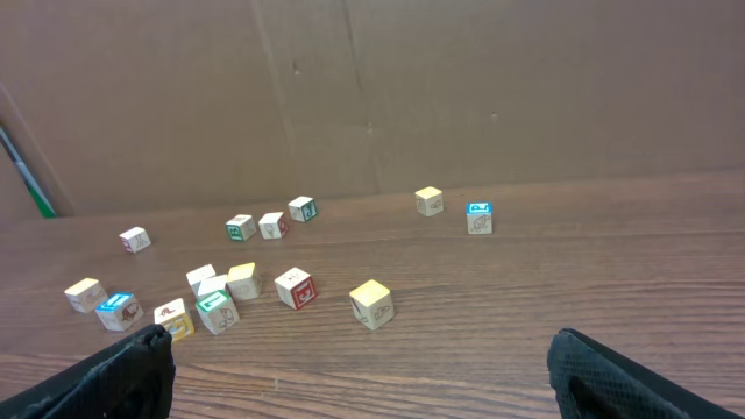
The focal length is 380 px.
### Camera view: the white picture cube at (120, 310) left or right of the gripper?
(1) right
(2) left
2

### Figure out the distance from the fingertips to the X-marked cube at (370, 296).
(1) 0.48 m
(2) 0.26 m
2

### Robot self-check: advance 0.1 m in gripper direction; still short of the white picture cube at (120, 310)?
(1) Yes
(2) No
1

### The yellow-faced cube at (171, 314): left or right of the hand?
(1) left
(2) right
1

